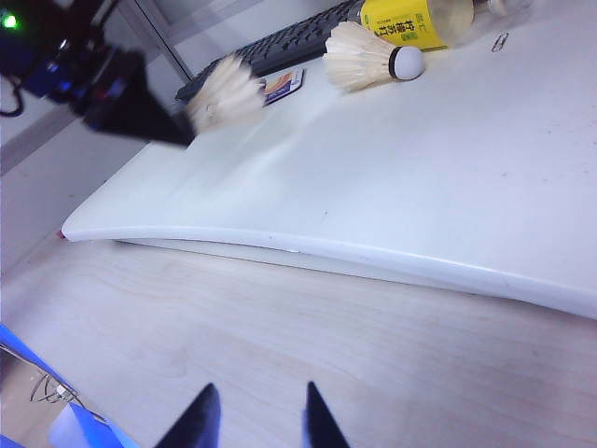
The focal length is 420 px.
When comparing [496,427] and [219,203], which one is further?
[219,203]

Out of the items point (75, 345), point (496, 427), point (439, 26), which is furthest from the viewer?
point (75, 345)

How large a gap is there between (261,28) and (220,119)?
491 mm

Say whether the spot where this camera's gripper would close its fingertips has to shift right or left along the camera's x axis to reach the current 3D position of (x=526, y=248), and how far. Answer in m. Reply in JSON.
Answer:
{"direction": "right", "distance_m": 0.107}

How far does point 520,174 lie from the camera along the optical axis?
223mm

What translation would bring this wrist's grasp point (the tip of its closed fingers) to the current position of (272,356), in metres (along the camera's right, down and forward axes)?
(-0.013, 0.056, 0.201)

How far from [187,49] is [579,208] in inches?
35.27

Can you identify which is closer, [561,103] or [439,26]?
[561,103]

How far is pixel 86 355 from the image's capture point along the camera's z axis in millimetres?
416

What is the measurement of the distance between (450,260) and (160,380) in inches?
9.78

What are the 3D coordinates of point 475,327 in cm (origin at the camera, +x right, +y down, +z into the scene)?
(9.6, 5.8, 23.8)

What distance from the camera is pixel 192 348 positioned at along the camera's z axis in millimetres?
345

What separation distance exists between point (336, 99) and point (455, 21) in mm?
125

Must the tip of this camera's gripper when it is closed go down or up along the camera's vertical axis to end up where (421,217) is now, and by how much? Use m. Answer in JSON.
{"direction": "up", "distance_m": 0.040}

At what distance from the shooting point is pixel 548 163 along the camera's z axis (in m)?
0.219

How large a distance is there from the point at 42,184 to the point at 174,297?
0.529 m

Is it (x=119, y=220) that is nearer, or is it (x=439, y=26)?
(x=439, y=26)

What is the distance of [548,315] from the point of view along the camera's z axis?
223 mm

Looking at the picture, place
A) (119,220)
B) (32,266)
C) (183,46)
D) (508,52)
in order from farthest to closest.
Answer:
(183,46), (32,266), (119,220), (508,52)

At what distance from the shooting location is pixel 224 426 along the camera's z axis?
274 mm

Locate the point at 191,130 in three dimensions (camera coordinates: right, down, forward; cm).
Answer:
(-9.0, -7.4, 34.2)

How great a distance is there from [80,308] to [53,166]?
16.41 inches

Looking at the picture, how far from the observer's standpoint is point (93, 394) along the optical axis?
0.364m

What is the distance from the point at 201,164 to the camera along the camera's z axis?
48.5 cm

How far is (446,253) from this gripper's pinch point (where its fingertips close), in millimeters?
140

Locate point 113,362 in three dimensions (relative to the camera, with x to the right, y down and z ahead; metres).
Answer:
(-0.172, 0.126, 0.385)

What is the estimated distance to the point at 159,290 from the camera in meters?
0.438
